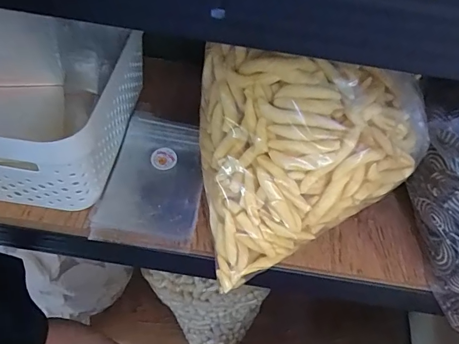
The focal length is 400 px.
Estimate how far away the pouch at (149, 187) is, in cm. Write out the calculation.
Edges: (147, 112), (147, 238)
True size ≈ 14.0 cm
Size in the image = 238 − 112 = 126 px
Depth = focal length × true size / size in the image = 400 × 14.0 / 126 = 44.4 cm
